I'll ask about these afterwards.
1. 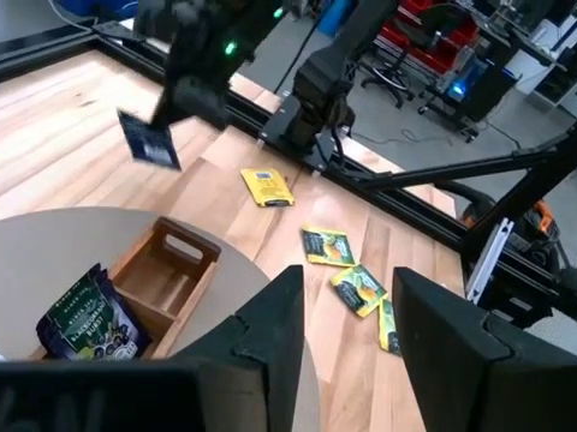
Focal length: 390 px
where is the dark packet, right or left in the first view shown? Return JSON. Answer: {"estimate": "left"}
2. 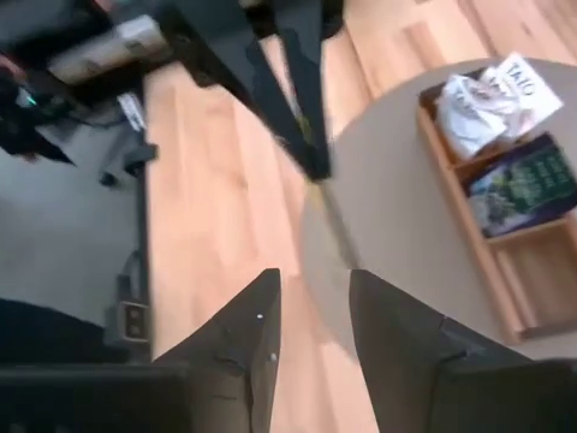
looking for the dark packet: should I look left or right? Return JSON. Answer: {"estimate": "right"}
